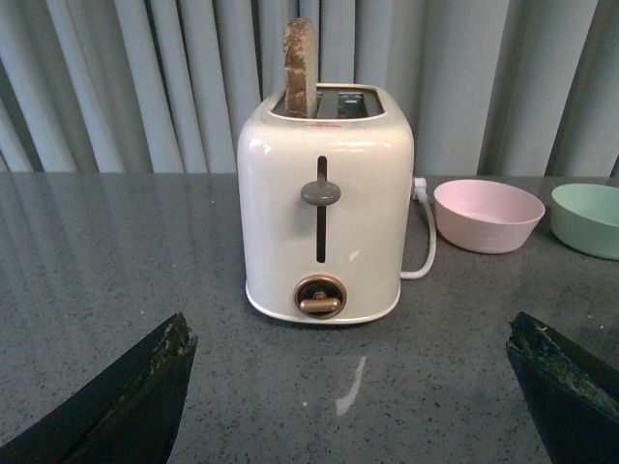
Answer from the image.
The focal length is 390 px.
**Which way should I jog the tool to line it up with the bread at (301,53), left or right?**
Left.

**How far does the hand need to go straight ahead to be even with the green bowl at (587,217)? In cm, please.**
About 27.1 cm.

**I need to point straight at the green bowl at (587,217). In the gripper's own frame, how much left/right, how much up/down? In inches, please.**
10.9 in right, 4.3 in down.

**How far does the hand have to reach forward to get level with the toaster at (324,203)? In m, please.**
About 0.125 m.

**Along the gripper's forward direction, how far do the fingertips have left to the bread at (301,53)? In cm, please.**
About 24.5 cm.

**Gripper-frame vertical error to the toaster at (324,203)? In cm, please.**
2.5 cm down.

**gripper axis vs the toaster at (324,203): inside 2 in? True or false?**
True.

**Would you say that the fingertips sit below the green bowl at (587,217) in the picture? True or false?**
True.

